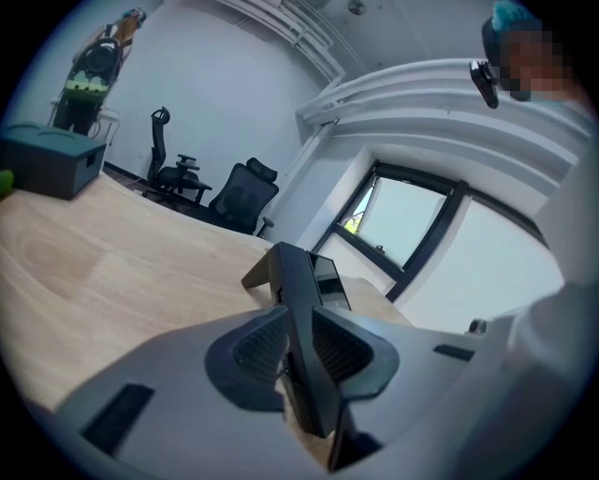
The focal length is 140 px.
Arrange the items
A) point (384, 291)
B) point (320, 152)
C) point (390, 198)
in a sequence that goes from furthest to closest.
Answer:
1. point (320, 152)
2. point (390, 198)
3. point (384, 291)

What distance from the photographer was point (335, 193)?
132.5cm

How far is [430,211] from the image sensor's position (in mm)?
932

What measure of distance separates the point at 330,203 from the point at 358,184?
0.397 meters

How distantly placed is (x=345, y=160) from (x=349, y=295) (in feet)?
4.492

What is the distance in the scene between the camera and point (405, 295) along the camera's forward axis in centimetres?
84.6

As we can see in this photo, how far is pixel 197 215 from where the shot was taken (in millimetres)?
846

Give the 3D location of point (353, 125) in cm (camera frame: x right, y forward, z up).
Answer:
(61.0, 130.6, 130.2)

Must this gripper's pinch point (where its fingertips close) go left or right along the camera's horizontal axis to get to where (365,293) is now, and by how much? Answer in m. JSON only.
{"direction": "right", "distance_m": 0.272}

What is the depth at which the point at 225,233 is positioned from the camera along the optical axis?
29.3cm

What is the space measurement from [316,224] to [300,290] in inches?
51.30

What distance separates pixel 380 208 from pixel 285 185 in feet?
3.736

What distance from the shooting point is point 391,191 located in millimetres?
1274

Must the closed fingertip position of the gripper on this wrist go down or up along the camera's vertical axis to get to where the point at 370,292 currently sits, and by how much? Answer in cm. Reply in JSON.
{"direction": "down", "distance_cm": 20.2}

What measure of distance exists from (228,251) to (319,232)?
1291 millimetres

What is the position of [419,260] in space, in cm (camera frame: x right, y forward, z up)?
(80.8, 78.2, -14.4)

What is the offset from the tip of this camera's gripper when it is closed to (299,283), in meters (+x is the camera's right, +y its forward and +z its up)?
(-0.009, 0.030, 0.008)

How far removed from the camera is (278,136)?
5.667 ft

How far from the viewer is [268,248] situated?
1.211 feet

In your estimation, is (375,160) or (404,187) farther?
(375,160)

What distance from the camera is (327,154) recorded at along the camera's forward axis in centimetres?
163.1

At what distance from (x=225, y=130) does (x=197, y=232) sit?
1.943 meters

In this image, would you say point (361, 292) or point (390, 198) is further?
point (390, 198)

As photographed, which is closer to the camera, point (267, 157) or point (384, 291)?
point (384, 291)

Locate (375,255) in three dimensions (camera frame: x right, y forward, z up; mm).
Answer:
(620, 1073, -136)

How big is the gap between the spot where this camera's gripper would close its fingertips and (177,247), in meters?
0.208

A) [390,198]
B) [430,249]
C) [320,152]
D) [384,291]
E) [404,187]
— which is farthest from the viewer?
[320,152]
